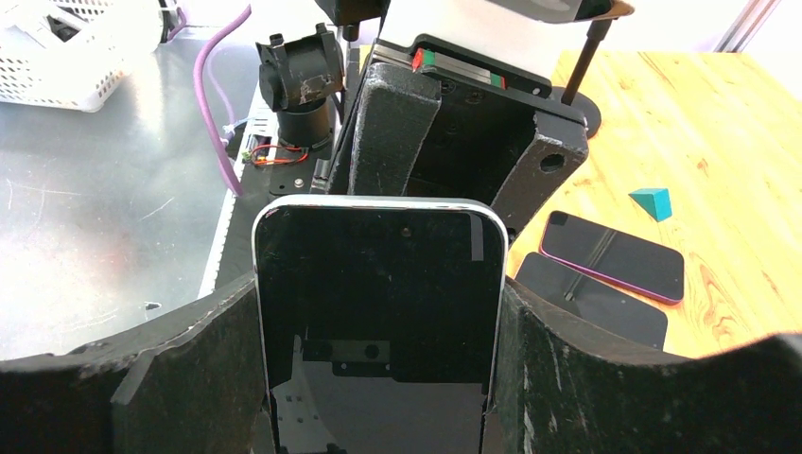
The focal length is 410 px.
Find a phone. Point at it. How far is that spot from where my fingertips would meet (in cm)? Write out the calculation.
Where the fingertips would meet: at (380, 273), depth ≈ 14.9 cm
Phone: at (379, 267), depth ≈ 11.3 cm
Forward = object depth - fingertip depth = 11.3 - 14.9 = -3.6 cm
Right of the fingertips ≈ 0.1 cm
Down from the fingertips ≈ -0.6 cm
Total distance = √(forward² + right² + down²) = √((-3.6)² + 0.1² + (-0.6)²) = 3.7 cm
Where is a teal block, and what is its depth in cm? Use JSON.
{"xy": [653, 199], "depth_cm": 47.7}
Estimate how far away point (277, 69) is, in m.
0.406
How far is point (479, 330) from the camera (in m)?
0.119
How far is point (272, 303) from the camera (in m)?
0.119
